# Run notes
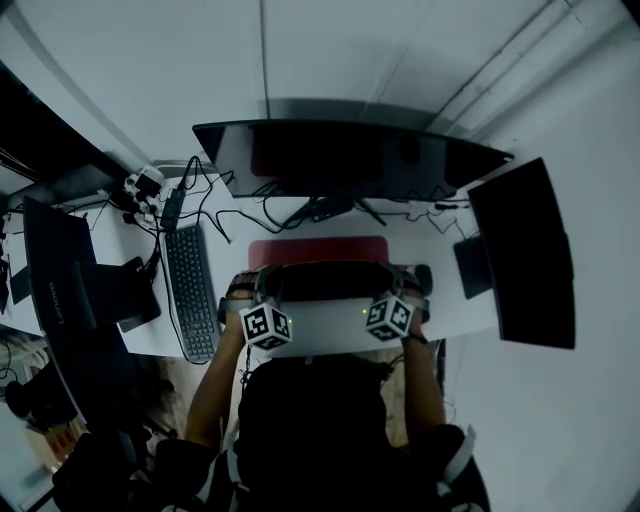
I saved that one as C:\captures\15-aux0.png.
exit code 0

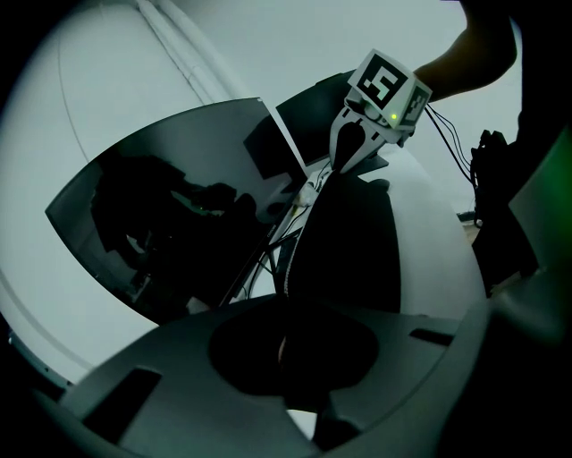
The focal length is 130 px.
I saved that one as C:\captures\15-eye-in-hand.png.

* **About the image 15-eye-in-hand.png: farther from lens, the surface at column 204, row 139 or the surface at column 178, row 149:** the surface at column 204, row 139
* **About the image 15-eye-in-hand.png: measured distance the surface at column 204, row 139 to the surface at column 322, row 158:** 53.5 cm
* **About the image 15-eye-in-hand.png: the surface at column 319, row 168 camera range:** 85.2 cm
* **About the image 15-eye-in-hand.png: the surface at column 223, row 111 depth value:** 25.9 cm
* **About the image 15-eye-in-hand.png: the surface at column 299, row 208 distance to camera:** 60.2 cm
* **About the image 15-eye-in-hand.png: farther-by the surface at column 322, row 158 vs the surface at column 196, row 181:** 38.4 cm
